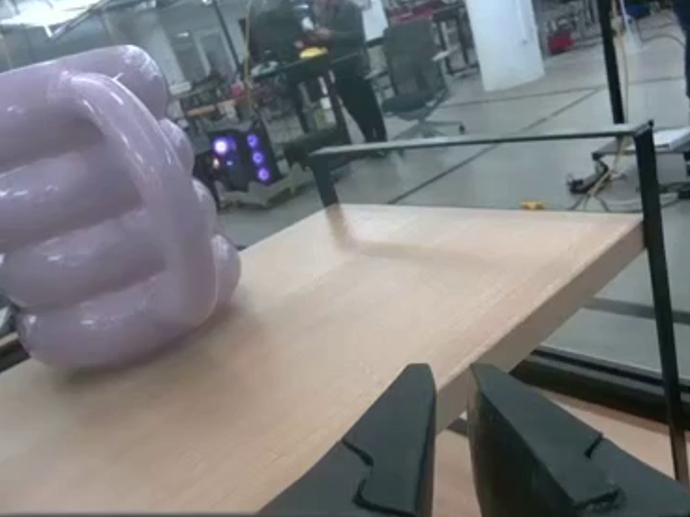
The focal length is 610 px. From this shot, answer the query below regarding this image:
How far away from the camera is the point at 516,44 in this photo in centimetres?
433.2

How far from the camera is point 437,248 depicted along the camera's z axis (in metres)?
0.25

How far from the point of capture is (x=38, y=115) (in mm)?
200

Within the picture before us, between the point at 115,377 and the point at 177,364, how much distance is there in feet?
0.09

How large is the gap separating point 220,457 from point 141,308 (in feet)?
0.25

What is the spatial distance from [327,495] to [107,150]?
0.575ft

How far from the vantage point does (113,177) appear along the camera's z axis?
0.21 m

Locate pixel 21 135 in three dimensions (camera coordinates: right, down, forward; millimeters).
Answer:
(-103, -39, 203)

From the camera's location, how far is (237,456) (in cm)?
16.1

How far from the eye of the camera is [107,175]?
0.21m

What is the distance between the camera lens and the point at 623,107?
10.315 feet

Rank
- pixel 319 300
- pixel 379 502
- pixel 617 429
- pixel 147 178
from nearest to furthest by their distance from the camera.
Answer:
pixel 379 502
pixel 147 178
pixel 319 300
pixel 617 429

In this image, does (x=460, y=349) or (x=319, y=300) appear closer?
(x=460, y=349)

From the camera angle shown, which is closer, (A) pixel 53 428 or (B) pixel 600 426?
(A) pixel 53 428

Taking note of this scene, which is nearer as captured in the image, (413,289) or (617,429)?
(413,289)

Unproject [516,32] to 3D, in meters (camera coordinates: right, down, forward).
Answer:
(1.236, -1.615, 4.305)

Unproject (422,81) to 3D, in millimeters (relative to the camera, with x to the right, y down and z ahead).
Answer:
(445, -993, 3420)

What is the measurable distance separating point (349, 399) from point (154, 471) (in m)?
0.06

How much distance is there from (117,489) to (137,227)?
0.292 ft

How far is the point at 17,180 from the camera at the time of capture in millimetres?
210

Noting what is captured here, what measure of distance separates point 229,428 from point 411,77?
11.267ft

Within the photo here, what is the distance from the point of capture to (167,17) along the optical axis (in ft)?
13.46

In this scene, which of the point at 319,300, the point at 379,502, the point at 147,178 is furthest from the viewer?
the point at 319,300
